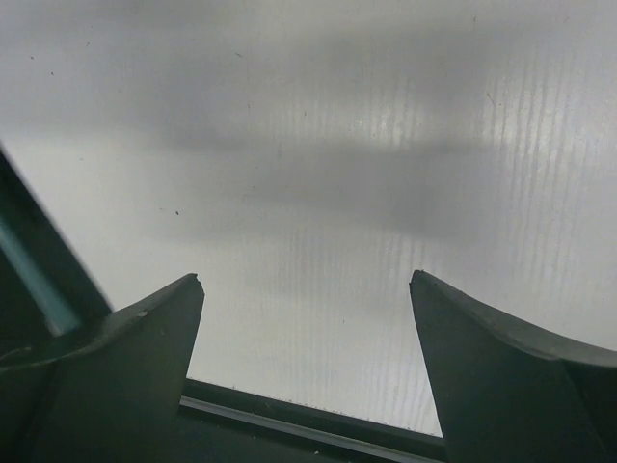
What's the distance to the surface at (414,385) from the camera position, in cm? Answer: approximately 22.7 cm
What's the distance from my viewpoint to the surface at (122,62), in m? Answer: approximately 0.226 m
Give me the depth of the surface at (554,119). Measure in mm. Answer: approximately 165 mm
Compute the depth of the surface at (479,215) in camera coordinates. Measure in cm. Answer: approximately 18.7 cm
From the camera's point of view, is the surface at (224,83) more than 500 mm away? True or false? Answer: false
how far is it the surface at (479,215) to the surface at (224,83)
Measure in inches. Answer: approximately 6.1 in
